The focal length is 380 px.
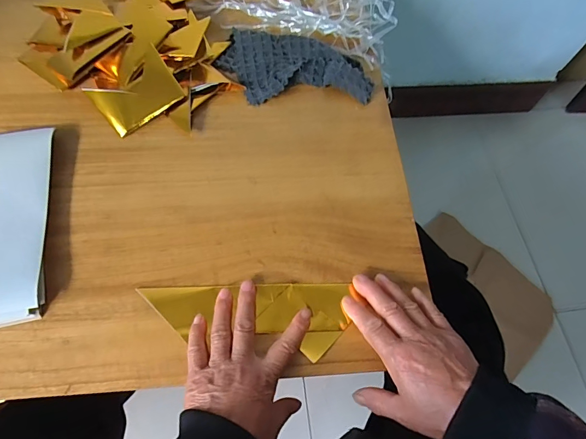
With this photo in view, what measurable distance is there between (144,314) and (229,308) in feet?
0.274

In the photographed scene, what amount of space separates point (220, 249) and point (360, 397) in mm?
201

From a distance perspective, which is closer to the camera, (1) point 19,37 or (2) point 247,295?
(2) point 247,295

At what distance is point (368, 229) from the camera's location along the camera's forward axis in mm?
423

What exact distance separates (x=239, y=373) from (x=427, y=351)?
162 millimetres

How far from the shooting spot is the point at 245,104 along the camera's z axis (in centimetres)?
48.7

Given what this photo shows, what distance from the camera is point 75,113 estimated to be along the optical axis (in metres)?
0.468

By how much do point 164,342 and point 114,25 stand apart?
388 millimetres

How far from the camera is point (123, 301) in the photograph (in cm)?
37.6

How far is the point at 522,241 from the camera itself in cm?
95.7

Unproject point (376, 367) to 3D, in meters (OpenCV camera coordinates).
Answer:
(0.078, 0.138, 0.353)

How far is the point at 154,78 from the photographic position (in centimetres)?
46.2

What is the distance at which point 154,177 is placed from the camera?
43.8 centimetres

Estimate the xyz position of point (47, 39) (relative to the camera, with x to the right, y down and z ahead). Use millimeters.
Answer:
(-328, -241, 506)

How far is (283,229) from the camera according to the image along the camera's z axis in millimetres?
417

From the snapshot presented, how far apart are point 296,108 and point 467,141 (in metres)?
0.718

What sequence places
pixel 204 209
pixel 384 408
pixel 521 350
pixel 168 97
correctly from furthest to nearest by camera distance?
pixel 521 350 > pixel 168 97 > pixel 204 209 > pixel 384 408

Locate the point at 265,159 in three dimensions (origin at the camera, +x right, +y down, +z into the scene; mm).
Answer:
(-33, -73, 456)

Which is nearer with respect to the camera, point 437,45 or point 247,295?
point 247,295

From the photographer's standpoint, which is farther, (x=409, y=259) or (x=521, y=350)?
(x=521, y=350)

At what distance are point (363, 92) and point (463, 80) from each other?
628mm

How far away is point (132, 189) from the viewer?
0.430 metres

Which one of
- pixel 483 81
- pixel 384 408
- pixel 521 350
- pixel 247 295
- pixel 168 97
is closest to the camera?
pixel 384 408
